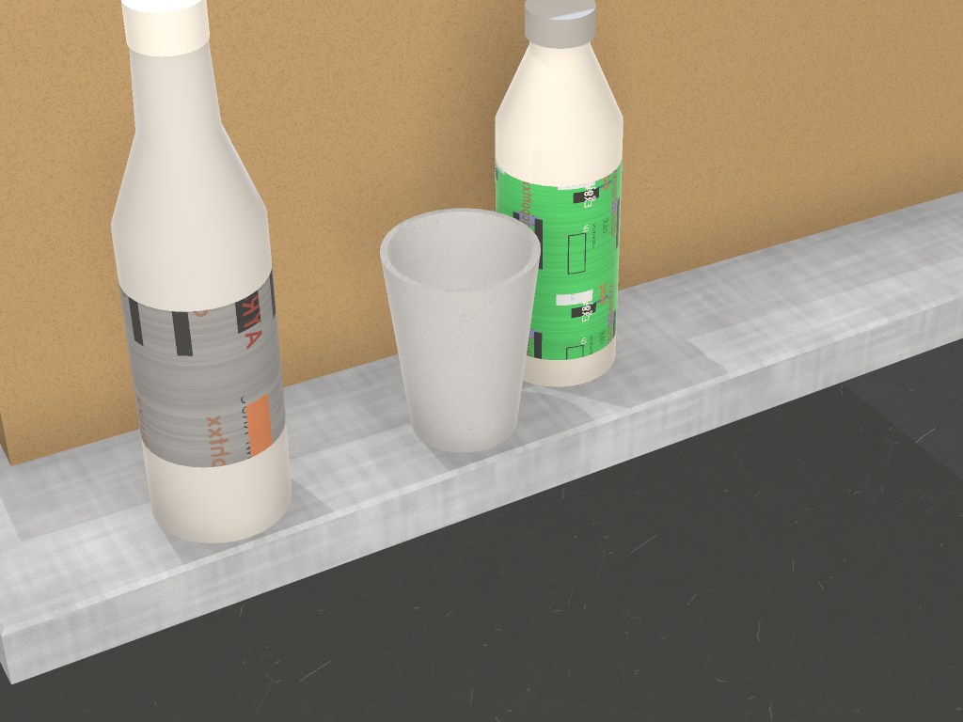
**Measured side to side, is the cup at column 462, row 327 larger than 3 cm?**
Yes.

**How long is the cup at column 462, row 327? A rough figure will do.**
11 cm.

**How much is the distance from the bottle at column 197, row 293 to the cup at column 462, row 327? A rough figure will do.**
12 cm.

